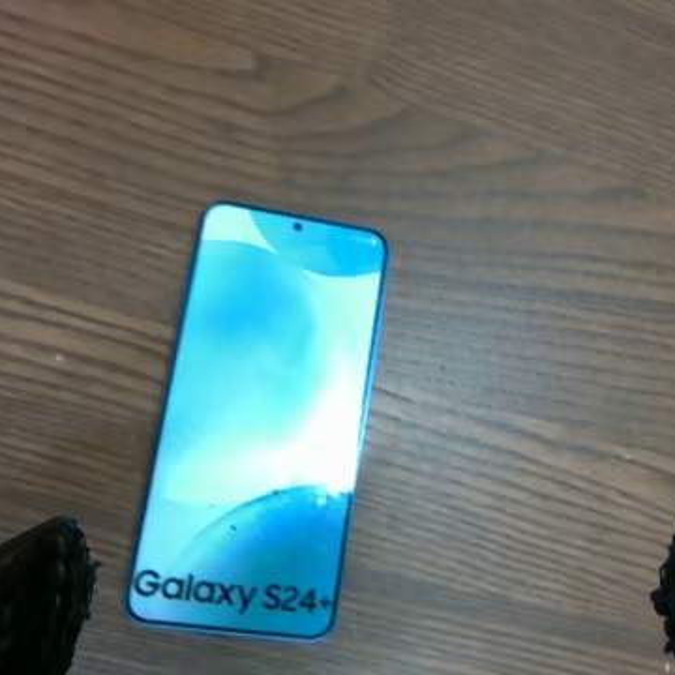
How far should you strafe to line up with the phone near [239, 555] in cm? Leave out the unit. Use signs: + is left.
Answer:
+5
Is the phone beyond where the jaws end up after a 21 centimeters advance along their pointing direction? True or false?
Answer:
False
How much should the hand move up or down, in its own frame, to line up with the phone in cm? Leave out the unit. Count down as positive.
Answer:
+9
